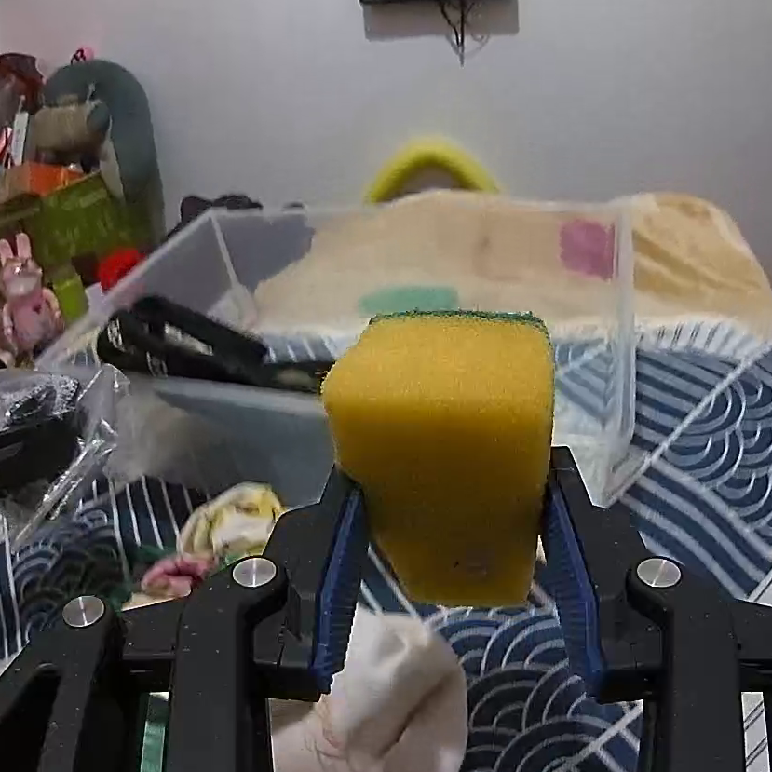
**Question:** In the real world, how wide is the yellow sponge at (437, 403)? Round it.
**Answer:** Around 4 centimeters across.

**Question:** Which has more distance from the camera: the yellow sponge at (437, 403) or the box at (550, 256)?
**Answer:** Probably the box.

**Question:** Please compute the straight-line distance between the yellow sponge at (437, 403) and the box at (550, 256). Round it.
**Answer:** They're about 68 centimeters apart.

